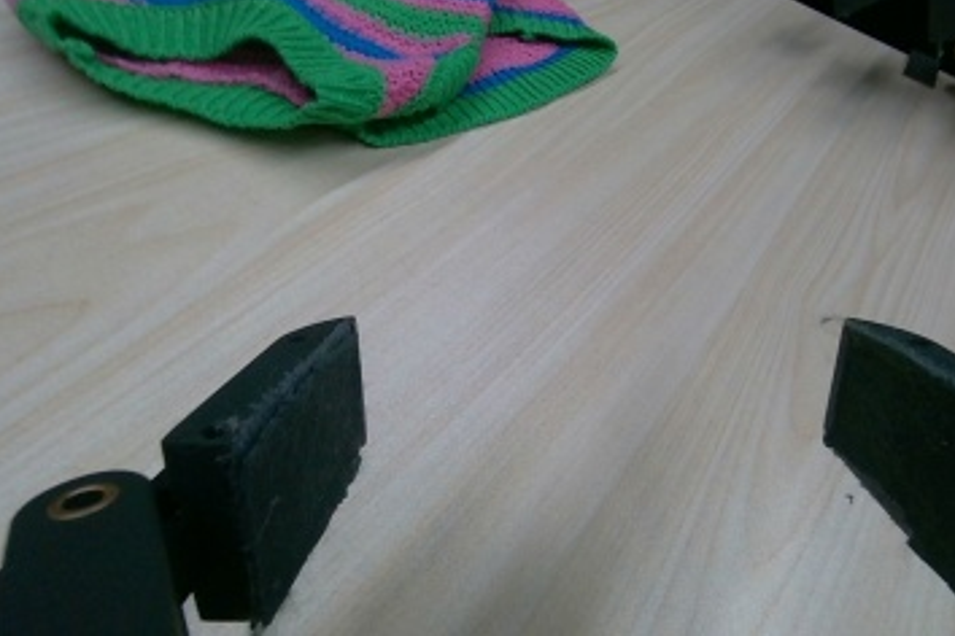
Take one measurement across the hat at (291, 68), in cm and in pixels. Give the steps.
True size ≈ 20.4 cm
Edge pixels: (76, 68), (608, 68)
Size in the image = 608 − 76 = 532 px
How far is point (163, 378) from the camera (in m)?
0.138
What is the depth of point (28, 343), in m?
0.136
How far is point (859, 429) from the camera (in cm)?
8.8
